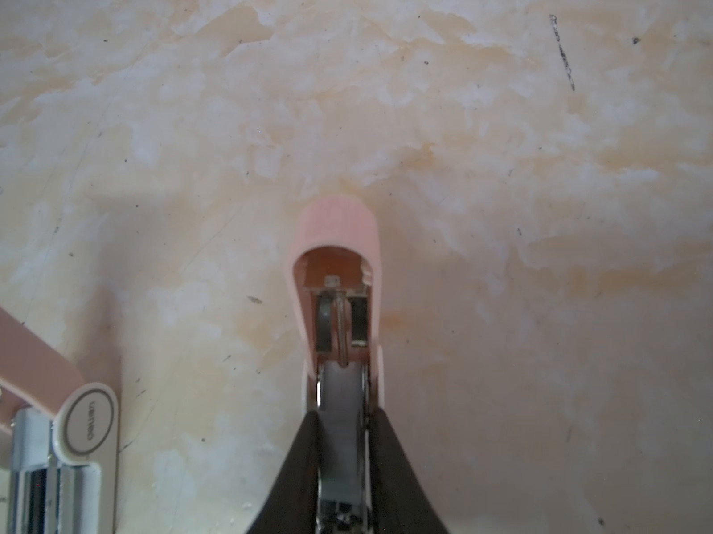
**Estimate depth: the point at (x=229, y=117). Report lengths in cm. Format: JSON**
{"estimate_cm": 14.7}

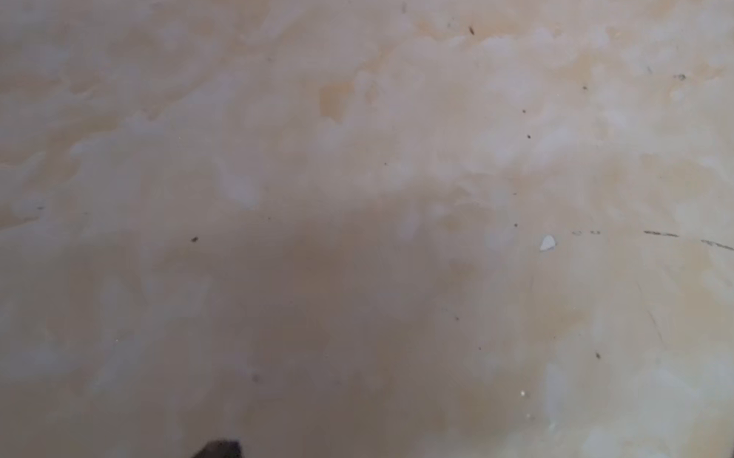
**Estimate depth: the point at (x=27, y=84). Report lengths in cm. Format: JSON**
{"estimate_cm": 26.1}

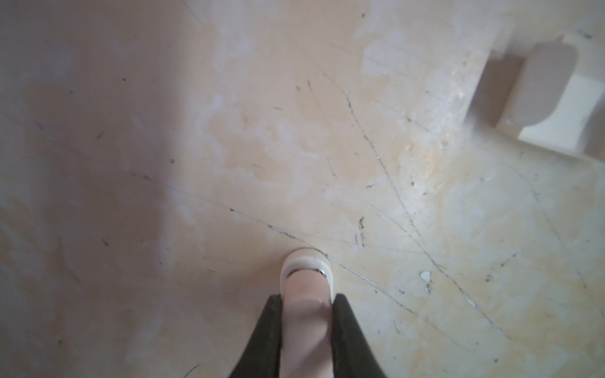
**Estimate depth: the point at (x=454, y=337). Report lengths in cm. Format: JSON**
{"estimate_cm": 13.0}

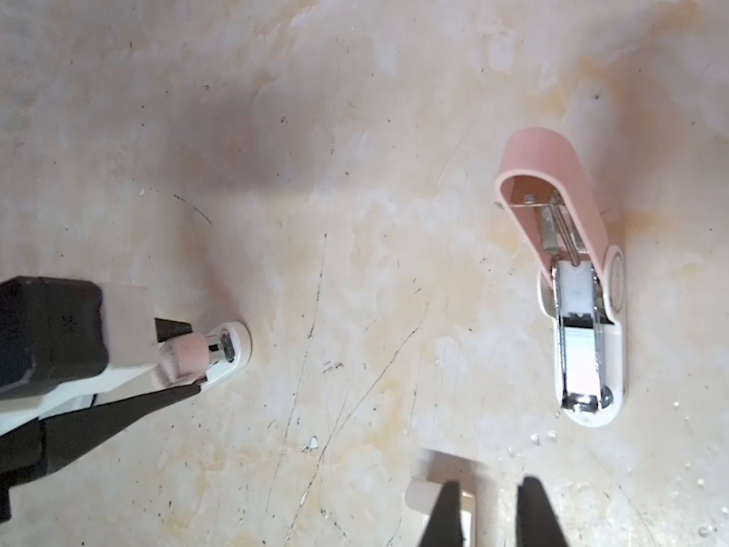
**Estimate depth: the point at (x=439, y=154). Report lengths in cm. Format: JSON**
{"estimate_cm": 22.4}

